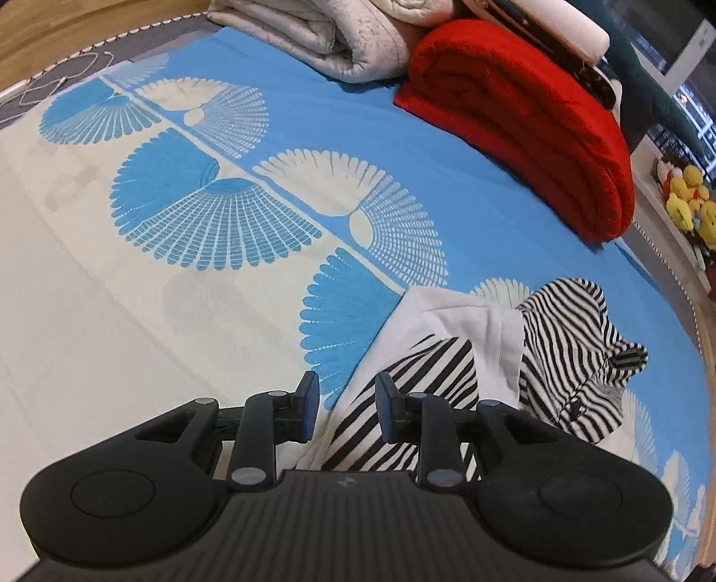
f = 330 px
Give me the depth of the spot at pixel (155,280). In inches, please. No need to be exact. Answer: 11 in
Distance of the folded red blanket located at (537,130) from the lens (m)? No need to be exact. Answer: 0.50 m
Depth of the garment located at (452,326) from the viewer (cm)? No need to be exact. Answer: 35 cm
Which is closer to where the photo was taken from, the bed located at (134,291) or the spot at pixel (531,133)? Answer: The bed located at (134,291)
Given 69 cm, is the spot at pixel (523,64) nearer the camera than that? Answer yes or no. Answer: Yes
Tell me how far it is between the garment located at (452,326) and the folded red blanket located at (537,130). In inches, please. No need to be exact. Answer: 17 in
